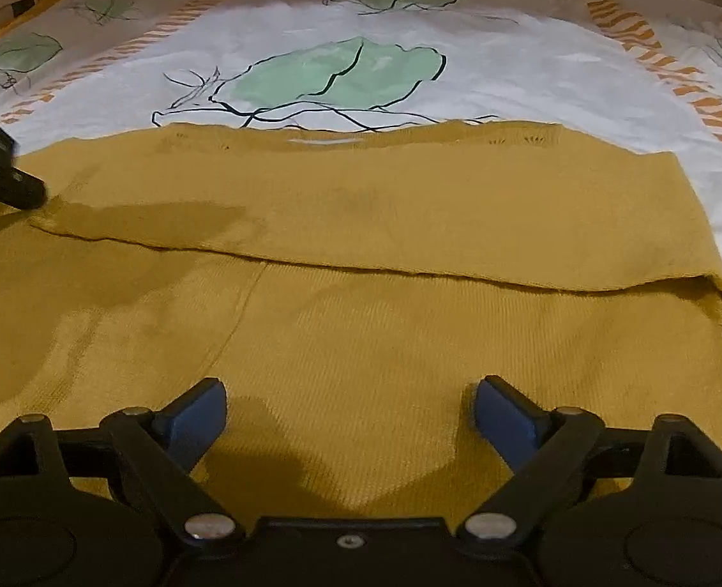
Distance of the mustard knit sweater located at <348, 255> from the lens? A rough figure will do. 19 centimetres.
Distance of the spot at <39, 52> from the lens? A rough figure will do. 61 centimetres.
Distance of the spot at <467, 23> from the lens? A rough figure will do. 59 centimetres.
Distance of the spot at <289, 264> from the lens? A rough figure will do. 20 centimetres.
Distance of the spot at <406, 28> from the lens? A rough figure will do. 57 centimetres.
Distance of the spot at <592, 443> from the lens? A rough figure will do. 8 centimetres.
